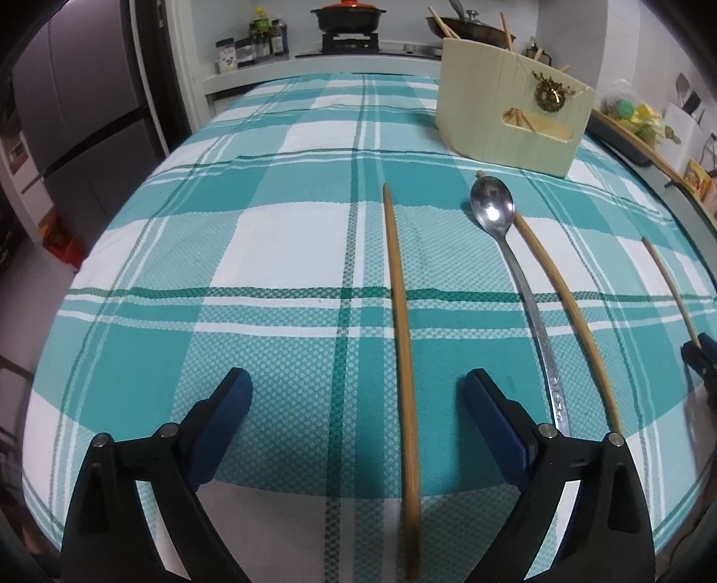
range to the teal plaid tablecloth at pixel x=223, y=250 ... 16.0 cm
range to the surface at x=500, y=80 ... 16.1 cm
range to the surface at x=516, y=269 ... 14.8 cm
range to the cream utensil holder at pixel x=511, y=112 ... 18.9 cm
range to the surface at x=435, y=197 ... 19.1 cm
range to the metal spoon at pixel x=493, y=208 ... 16.2 cm
